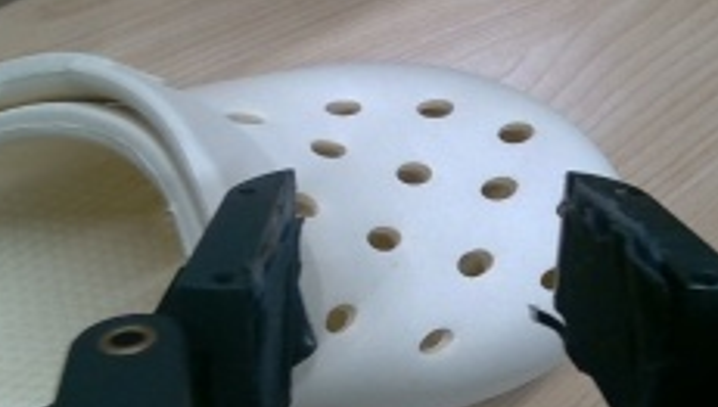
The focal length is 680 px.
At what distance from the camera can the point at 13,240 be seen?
0.198 meters

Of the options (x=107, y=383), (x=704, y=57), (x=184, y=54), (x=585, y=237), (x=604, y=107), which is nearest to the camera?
(x=107, y=383)

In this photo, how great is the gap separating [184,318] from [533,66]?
217 millimetres

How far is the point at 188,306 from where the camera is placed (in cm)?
7.5

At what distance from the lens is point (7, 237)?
198mm

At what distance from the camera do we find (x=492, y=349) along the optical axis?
0.614 feet

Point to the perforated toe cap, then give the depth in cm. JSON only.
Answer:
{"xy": [411, 250], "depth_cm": 19.2}

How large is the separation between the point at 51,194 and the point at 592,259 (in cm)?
16.2

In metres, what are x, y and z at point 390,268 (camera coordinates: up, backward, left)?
(-0.018, -0.187, -0.009)

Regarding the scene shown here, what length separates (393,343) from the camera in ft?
0.584

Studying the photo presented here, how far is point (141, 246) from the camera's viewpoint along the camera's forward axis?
8.06 inches

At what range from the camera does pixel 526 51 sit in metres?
0.265

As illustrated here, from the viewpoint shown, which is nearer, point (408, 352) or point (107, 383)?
point (107, 383)

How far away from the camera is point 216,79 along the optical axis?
9.13 inches

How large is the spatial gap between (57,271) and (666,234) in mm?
172

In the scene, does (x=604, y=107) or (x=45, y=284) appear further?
(x=604, y=107)

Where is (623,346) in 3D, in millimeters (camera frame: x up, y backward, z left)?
(-19, -88, -35)
